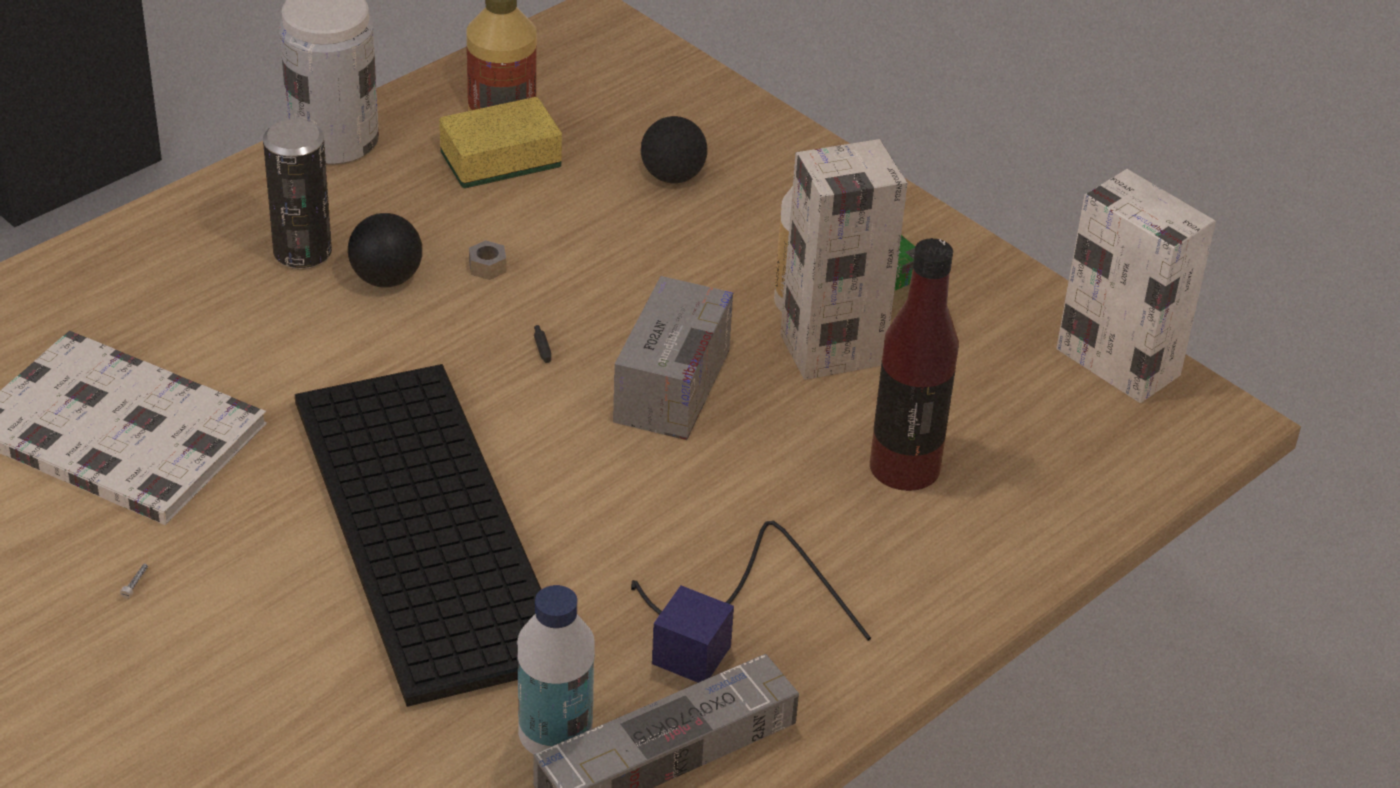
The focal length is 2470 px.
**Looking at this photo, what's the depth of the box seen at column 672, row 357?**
2.07 metres

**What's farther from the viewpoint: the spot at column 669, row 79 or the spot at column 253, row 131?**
the spot at column 253, row 131

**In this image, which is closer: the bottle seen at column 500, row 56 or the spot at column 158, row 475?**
the spot at column 158, row 475

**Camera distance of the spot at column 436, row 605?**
1.92 metres

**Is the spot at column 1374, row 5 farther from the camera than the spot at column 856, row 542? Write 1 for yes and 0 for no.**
1

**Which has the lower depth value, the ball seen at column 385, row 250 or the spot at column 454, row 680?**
the spot at column 454, row 680

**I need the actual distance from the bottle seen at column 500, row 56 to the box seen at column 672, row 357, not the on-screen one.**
0.44 metres

